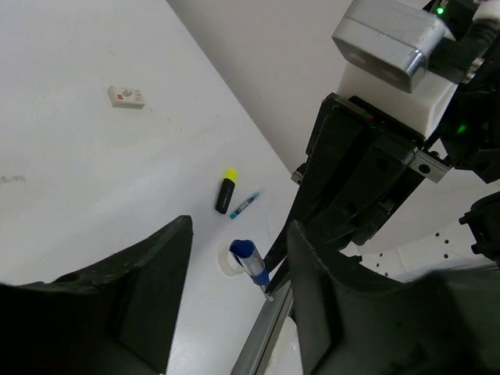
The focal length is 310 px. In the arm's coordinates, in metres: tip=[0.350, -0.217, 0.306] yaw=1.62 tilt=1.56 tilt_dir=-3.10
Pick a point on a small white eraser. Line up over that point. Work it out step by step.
Small white eraser: pixel (126, 96)
Spot straight below the gripper: (49, 331)
Offset right in the image ≈ -0.029 m, ignoring height (the point only appears right of the landing spot because of the viewpoint)
Offset up in the image ≈ 0.356 m
Image right, in the arm's axes = (cos(yaw), sin(yaw)) = (cos(1.62), sin(1.62)) = (-0.049, 0.999)
Image up, in the arm's axes = (-sin(yaw), cos(yaw)) = (-0.999, -0.049)
Move = offset right * image right + offset up * image up = -0.029 * (-0.049, 0.999) + 0.356 * (-0.999, -0.049) = (-0.354, -0.046) m
Goal = tip + move = (0.350, -0.217) + (-0.354, -0.046) = (-0.004, -0.263) m
Length of the move = sqrt((-0.354)^2 + (-0.046)^2) = 0.357 m
Lined up before moving (within 0.02 m)? 0.357 >= 0.02, so no
